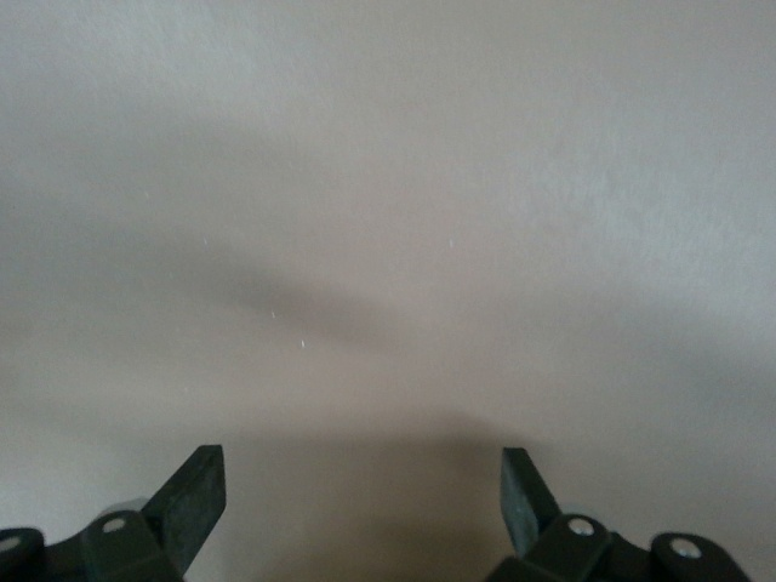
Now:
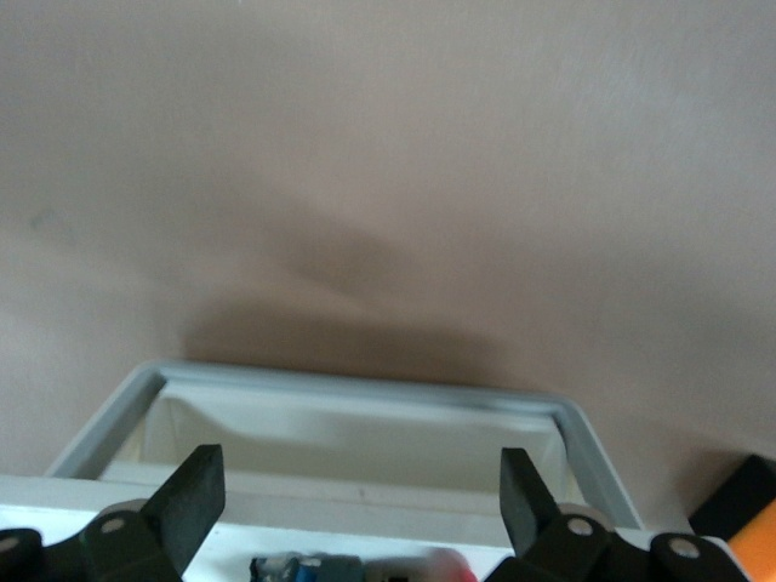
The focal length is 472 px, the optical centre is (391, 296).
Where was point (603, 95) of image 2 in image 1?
[589, 387]
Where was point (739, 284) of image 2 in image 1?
[732, 514]
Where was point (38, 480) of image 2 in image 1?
out of view
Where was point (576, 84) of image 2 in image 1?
[567, 381]
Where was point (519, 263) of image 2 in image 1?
hidden
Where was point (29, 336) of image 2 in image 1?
out of view
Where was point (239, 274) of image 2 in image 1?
[302, 538]
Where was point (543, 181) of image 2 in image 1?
[552, 449]
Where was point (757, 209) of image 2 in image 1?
[731, 456]
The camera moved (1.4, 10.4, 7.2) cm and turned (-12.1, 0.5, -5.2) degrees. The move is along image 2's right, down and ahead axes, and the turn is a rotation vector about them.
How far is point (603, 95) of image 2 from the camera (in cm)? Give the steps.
In image 1: (589, 387)
Lens distortion: small
Without the rotation = (589, 387) rotated by (12.1, -0.5, 5.2) degrees = (576, 303)
Shift in y = 303 - 95 = 208 px
Pixels from centre = 303 - 296 = 7 px
Depth = (focal length * move down - pixels from centre * move ahead) / shift = (472 * 10.4 - 7 * 7.2) / 208 = (4908.8 - 50.4) / 208 = 4858.4 / 208 = 23.4 cm
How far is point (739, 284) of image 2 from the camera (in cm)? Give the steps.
In image 1: (732, 514)
Lens distortion: small
Without the rotation = (732, 514) rotated by (12.1, -0.5, 5.2) degrees = (685, 428)
Shift in y = 428 - 284 = 144 px
Pixels from centre = 428 - 296 = 132 px
Depth = (focal length * move down - pixels from centre * move ahead) / shift = (472 * 10.4 - 132 * 7.2) / 144 = (4908.8 - 950.4) / 144 = 3958.4 / 144 = 27.5 cm
